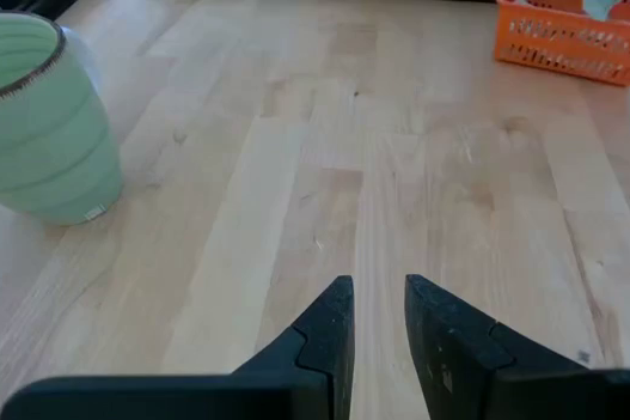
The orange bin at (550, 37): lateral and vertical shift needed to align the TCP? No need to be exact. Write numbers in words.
right: seven inches, up: four inches
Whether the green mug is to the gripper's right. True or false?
false
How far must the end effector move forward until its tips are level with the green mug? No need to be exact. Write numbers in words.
four inches
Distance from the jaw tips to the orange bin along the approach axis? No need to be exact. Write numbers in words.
eleven inches
